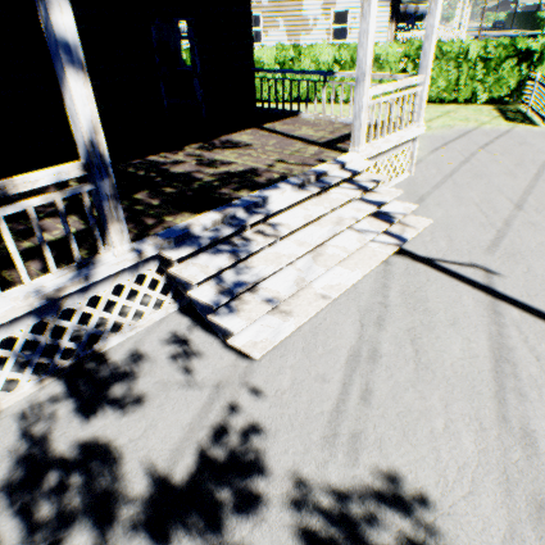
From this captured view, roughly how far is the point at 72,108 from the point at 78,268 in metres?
1.50

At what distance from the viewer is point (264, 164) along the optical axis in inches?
299

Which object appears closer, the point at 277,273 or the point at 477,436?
the point at 477,436

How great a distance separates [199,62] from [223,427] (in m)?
9.41

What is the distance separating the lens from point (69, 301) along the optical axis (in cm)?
430

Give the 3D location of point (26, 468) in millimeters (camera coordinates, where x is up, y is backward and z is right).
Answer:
(-1711, -3431, -2138)

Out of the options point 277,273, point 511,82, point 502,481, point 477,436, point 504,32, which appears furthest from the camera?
point 504,32

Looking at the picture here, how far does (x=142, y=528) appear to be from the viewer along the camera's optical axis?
2.95 meters

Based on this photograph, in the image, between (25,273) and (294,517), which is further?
(25,273)

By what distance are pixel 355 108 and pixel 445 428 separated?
5.70 m

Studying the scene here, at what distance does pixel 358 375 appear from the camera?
4.28 meters

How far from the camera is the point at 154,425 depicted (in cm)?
379

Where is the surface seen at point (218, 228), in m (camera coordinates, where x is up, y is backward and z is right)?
(0.53, -5.24, -0.68)

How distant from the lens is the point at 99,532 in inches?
115

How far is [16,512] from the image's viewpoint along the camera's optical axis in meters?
3.09

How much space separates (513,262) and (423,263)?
1.33 meters

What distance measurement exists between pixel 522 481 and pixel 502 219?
5559 mm

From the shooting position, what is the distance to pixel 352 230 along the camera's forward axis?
650cm

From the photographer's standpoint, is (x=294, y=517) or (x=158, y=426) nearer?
(x=294, y=517)

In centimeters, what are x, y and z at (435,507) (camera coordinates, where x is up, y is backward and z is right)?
(-181, -302, 125)

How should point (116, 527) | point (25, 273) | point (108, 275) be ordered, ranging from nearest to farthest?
point (116, 527)
point (25, 273)
point (108, 275)

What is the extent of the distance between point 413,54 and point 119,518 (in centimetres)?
1870

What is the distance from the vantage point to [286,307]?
16.7 feet
